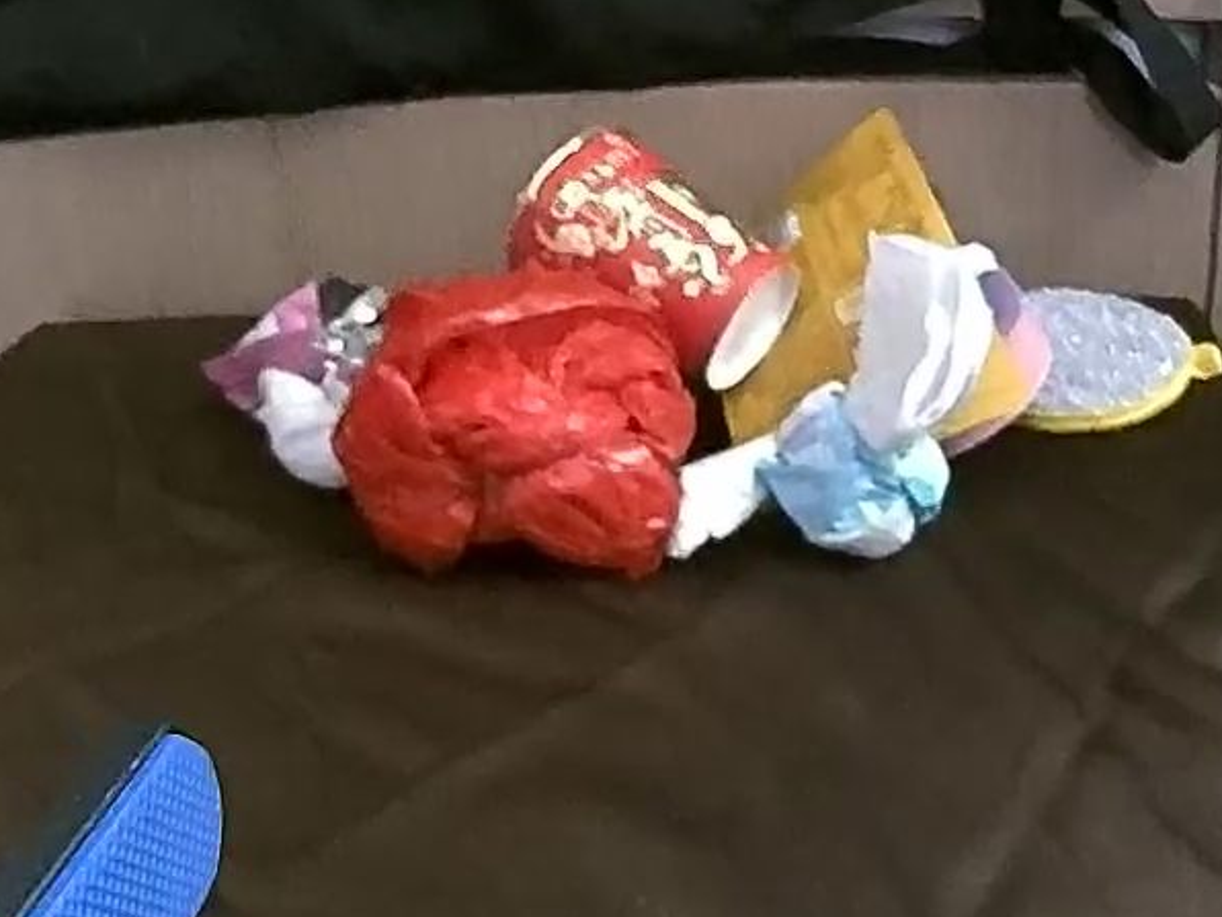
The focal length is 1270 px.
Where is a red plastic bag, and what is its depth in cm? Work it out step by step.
Pixel: (521, 411)
Endpoints: (343, 416), (694, 426)
Size in pixels = sqrt((694 - 343)**2 + (426 - 416)**2) = 351 px
True size ~ 10.6 cm
Distance from the camera = focal length * true size / size in pixels = 1270 * 10.6 / 351 = 38.4 cm
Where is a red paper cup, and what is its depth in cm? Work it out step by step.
Pixel: (601, 208)
Endpoints: (532, 179), (780, 327)
Size in pixels = sqrt((780 - 532)**2 + (327 - 179)**2) = 289 px
True size ~ 9.6 cm
Distance from the camera = focal length * true size / size in pixels = 1270 * 9.6 / 289 = 42.2 cm
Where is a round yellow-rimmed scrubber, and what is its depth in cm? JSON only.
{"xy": [1126, 355], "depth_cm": 46.9}
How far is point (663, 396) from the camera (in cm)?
38.1
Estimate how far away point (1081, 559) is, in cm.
37.5
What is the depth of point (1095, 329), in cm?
48.7
